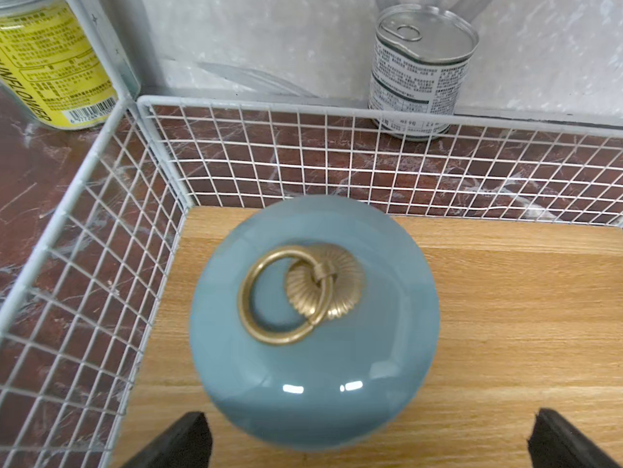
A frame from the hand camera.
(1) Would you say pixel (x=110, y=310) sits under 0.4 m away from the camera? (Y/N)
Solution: Y
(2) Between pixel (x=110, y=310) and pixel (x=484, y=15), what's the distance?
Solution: Estimated: 324 mm.
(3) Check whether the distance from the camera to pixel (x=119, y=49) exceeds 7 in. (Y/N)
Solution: Y
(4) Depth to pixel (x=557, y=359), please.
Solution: Close to 155 mm.
